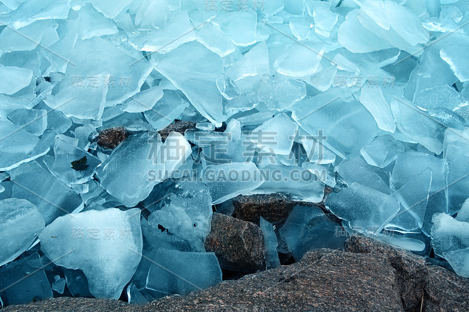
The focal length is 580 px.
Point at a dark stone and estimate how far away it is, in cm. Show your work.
Location: (236, 244)
Edges: (211, 222), (262, 266)
Size in the image = √((262 − 211)² + (266 − 222)²) = 67 px
True size ≈ 25.2 cm
Depth = focal length × true size / size in the image = 580 × 25.2 / 67 = 218.1 cm
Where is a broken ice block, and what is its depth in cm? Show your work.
Location: (97, 247)
Edges: (41, 232), (140, 258)
Size in the image = √((140 − 41)² + (258 − 232)²) = 102 px
True size ≈ 37.8 cm
Depth = focal length × true size / size in the image = 580 × 37.8 / 102 = 214.9 cm
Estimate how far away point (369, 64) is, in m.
2.634
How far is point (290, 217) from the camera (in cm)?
234.4
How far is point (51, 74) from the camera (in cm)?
265.7
